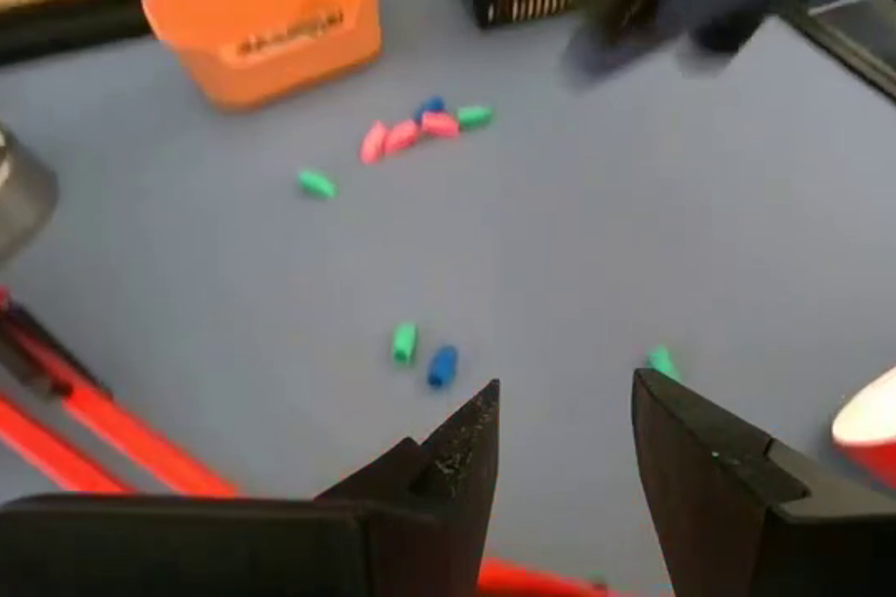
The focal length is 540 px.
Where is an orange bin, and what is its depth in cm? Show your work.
Position in the image: (324, 30)
Edge pixels: (178, 53), (377, 53)
Apparent size = 377 - 178 = 199 px
Actual size ≈ 13.7 cm
Depth = focal length × actual size / apparent size = 540 × 13.7 / 199 = 37.2 cm
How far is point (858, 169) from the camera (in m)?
0.339
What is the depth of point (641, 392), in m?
0.098
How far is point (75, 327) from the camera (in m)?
0.292
